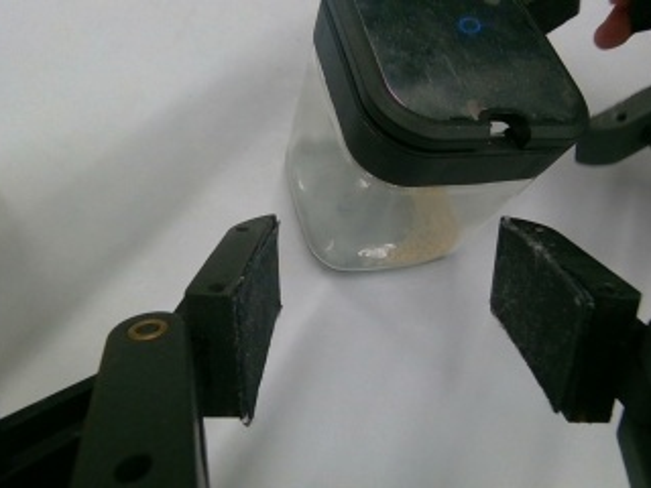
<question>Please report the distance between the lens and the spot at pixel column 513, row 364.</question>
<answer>About 18.4 cm.</answer>
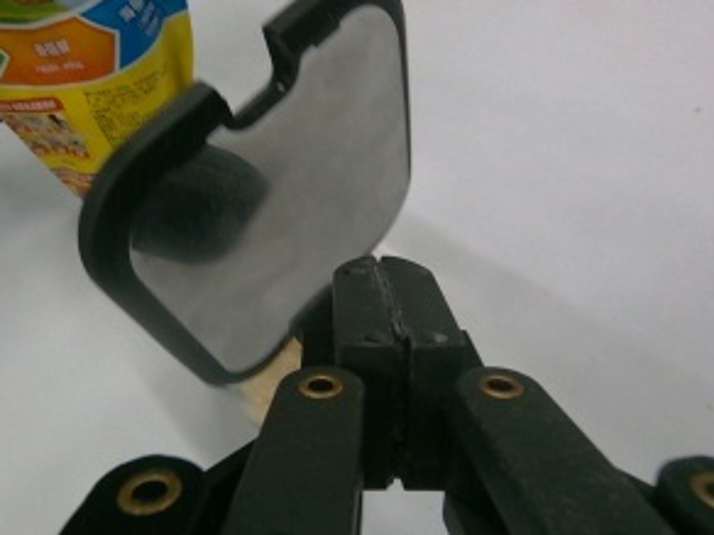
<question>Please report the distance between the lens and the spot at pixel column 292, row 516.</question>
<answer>About 5.1 cm.</answer>
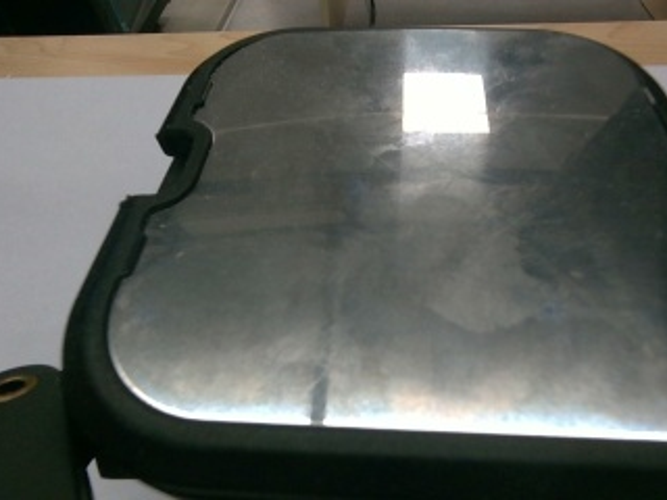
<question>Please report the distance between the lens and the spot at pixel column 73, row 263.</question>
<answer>About 16.9 cm.</answer>
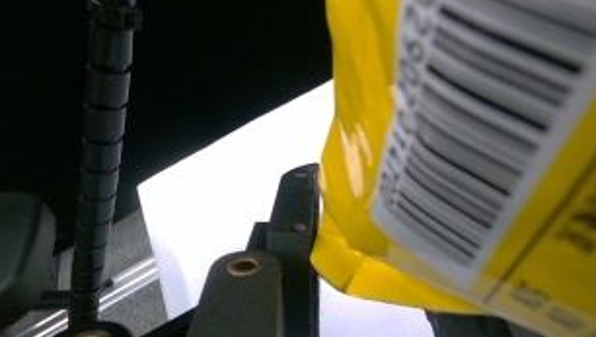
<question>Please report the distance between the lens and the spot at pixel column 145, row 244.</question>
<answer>About 130.5 cm.</answer>
